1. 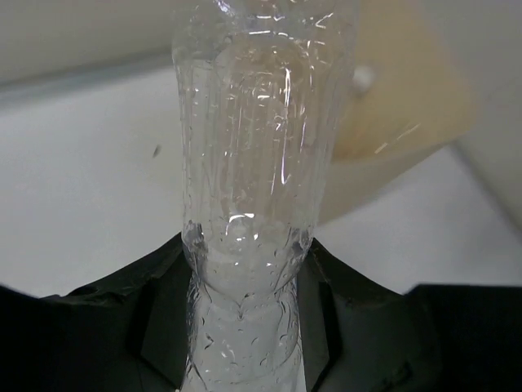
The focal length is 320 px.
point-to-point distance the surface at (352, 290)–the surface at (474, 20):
68.2 cm
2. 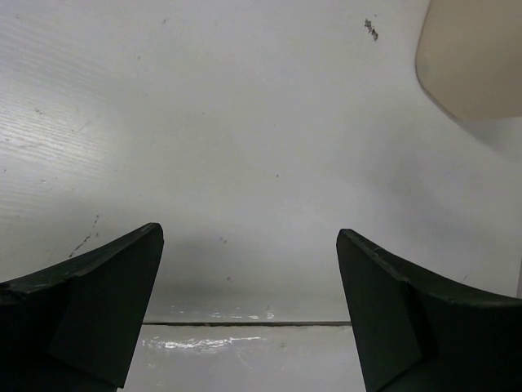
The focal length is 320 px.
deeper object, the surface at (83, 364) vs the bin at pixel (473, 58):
the bin at pixel (473, 58)
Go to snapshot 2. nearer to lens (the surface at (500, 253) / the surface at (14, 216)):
the surface at (14, 216)
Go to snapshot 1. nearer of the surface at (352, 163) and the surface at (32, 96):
the surface at (352, 163)
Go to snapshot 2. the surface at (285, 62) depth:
35.2 cm
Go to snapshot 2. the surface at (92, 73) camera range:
25.8 cm
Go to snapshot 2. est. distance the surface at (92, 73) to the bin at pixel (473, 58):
43.6 cm
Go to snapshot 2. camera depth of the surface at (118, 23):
26.6 cm
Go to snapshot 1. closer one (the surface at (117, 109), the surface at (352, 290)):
the surface at (352, 290)
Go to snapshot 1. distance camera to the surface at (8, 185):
41.2 cm
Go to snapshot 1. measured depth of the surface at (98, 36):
50.1 cm
